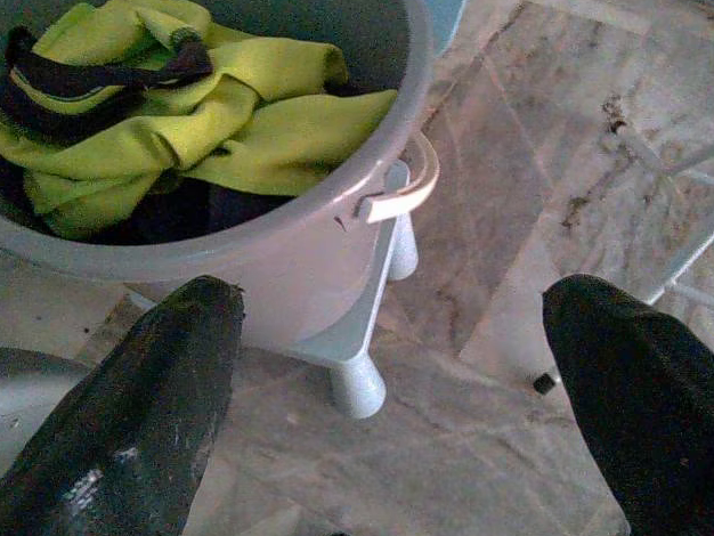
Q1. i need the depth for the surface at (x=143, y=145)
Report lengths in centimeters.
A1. 24.8 centimeters

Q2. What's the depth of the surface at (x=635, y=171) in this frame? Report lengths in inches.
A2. 36.3 inches

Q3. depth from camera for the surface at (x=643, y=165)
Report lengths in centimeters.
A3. 92.6 centimeters

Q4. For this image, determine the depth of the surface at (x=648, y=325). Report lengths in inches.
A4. 2.8 inches

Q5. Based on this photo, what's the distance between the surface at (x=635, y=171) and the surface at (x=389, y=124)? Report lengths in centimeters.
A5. 87.2 centimeters

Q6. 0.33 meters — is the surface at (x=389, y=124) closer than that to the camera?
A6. Yes

